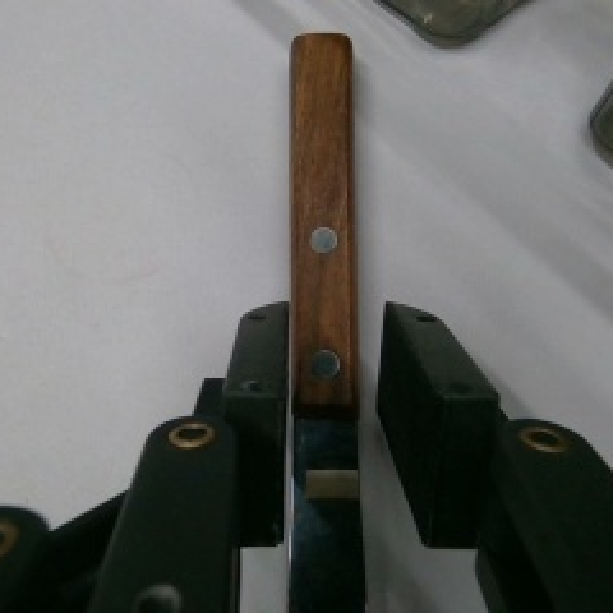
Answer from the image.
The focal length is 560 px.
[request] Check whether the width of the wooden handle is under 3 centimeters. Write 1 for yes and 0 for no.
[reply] 1
